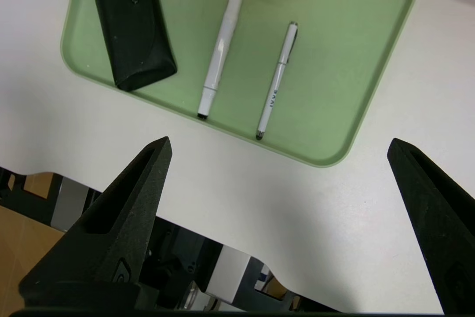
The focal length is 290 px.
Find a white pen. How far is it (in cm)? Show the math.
Position in the image: (293, 27)
Edge pixels: (258, 139), (295, 22)
Size in pixels = √((295 - 258)² + (139 - 22)²) = 123 px
True size ≈ 14.2 cm
Distance = focal length × true size / size in pixels = 290 × 14.2 / 123 = 33.5 cm
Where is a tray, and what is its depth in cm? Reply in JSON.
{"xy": [348, 27], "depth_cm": 32.4}
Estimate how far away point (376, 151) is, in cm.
34.1
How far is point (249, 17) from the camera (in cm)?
33.5
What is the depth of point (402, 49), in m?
0.321
